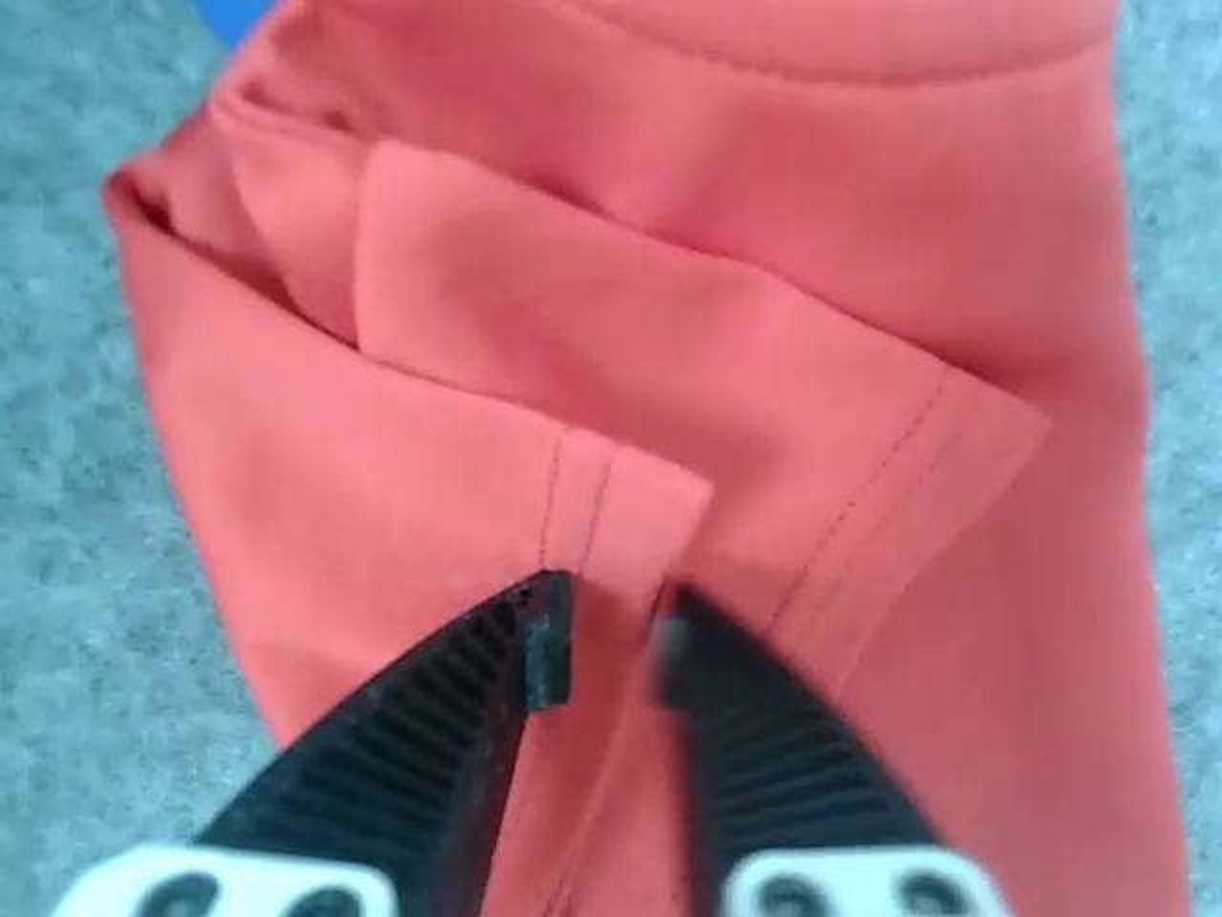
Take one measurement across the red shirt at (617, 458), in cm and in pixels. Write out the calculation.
Physical span: about 15.1 cm
Edges: (168, 458), (1140, 458)
Span in the image = 1140 - 168 = 972 px
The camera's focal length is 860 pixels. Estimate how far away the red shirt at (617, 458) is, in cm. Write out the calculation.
Distance = focal length * physical span / span in the image = 860 * 15.1 / 972 = 13.4 cm
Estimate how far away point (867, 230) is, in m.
0.125
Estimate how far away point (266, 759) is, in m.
0.145
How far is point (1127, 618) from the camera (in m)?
0.147
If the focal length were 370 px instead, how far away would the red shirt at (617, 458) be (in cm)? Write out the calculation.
Distance = focal length * physical span / span in the image = 370 * 15.1 / 972 = 5.7 cm
